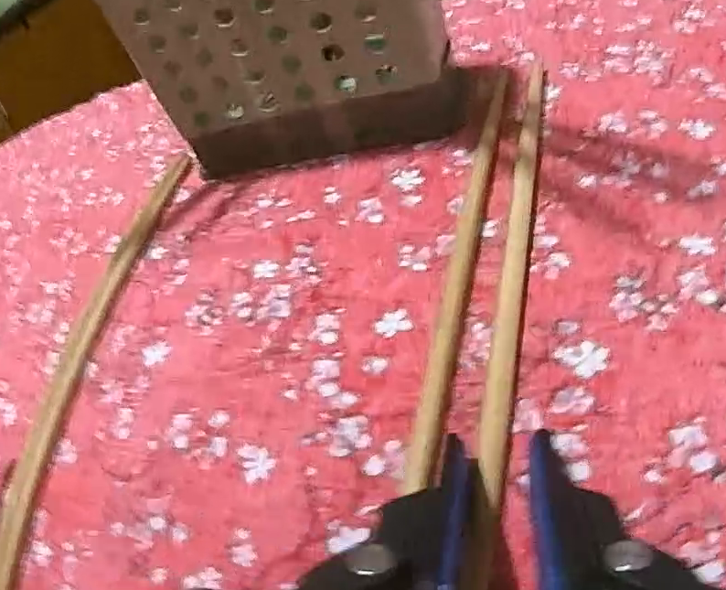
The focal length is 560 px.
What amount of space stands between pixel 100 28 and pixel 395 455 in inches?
69.21

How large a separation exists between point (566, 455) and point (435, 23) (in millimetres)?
172

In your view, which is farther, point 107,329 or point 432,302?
point 107,329

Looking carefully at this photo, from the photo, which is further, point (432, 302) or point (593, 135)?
point (593, 135)

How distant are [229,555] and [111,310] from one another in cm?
13.1

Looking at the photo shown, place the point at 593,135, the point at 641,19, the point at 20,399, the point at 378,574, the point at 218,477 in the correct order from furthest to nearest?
the point at 641,19
the point at 20,399
the point at 593,135
the point at 218,477
the point at 378,574

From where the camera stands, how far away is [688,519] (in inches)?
3.94

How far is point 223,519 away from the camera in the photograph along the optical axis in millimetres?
145

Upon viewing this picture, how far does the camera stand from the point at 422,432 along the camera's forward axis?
0.13 metres

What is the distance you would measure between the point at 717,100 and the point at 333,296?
0.555 ft

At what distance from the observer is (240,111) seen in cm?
23.4

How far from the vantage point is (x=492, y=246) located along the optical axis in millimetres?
172

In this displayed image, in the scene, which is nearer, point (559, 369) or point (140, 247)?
point (559, 369)

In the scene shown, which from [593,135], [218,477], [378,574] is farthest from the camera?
[593,135]

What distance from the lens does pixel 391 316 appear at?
0.552 feet

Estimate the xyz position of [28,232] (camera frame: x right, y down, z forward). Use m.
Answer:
(-0.226, -0.041, 0.325)

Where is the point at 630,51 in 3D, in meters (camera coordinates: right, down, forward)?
(0.119, -0.117, 0.224)

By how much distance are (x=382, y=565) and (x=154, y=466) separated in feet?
0.37

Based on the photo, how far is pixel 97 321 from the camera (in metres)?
0.22

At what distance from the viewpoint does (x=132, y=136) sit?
0.35 meters

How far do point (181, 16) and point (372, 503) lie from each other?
190 mm

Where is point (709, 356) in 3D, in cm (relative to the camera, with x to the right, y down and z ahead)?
(8.7, 1.5, 12.2)

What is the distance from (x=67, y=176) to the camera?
35.5cm
